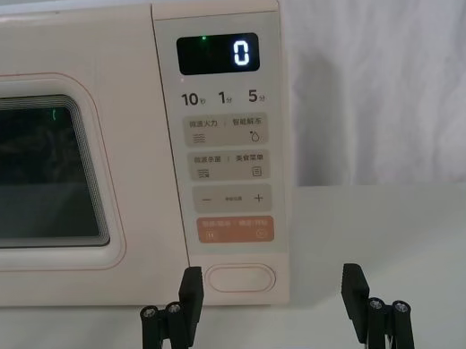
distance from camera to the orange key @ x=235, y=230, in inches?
About 10.7 inches.

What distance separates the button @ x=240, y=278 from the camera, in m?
About 0.288 meters.

